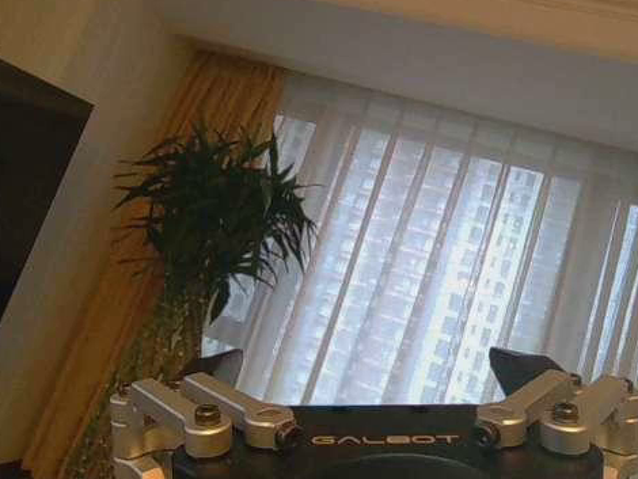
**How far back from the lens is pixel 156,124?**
Roughly 2.743 meters.

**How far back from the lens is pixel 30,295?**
Roughly 2.320 meters.

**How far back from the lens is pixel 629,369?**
Roughly 2.159 meters.

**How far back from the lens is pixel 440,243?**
Roughly 2.541 meters.

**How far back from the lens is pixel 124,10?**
Roughly 2.318 meters.

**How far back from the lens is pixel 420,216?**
Roughly 2.589 meters.

